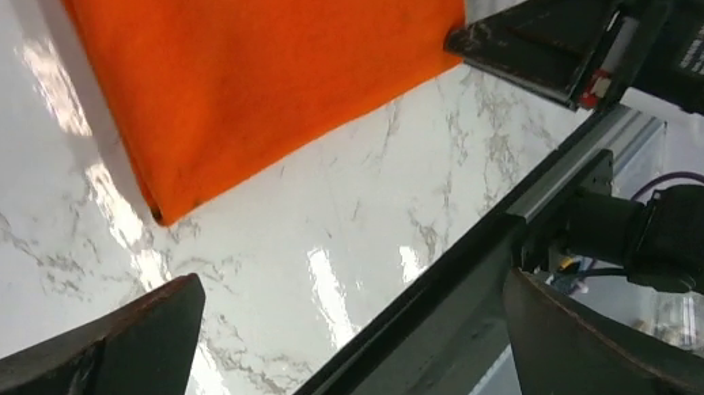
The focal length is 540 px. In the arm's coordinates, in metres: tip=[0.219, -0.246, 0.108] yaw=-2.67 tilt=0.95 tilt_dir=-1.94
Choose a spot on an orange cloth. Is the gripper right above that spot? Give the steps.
Orange cloth: pixel (249, 21)
Where the gripper would land: (183, 219)
Gap right in the image ≈ 0.038 m
Gap up in the image ≈ 0.075 m
Image right, in the arm's axes = (cos(yaw), sin(yaw)) = (cos(-2.67), sin(-2.67)) = (-0.891, -0.454)
Image up, in the arm's axes = (-sin(yaw), cos(yaw)) = (0.454, -0.891)
Move = gap right × image right + gap up × image up = 0.038 × (-0.891, -0.454) + 0.075 × (0.454, -0.891) = (0.000, -0.084) m
Goal = tip + move = (0.219, -0.246) + (0.000, -0.084) = (0.219, -0.330) m
Length of the move = √(0.000² + (-0.084)²) = 0.084 m
Lined up (within 0.02 m)? 0.084 ≥ 0.02, so no
